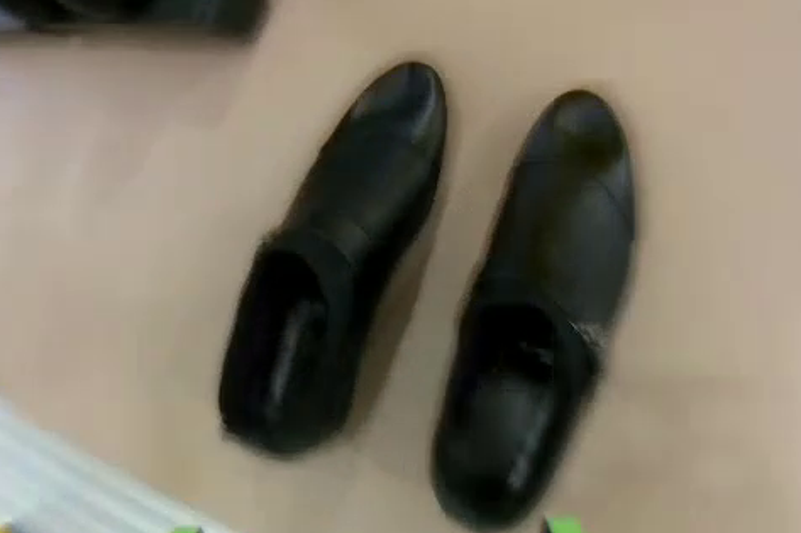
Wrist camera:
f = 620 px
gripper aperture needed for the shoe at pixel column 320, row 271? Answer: approx. 7.2 centimeters
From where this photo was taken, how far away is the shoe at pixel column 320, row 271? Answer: approx. 31.9 centimeters
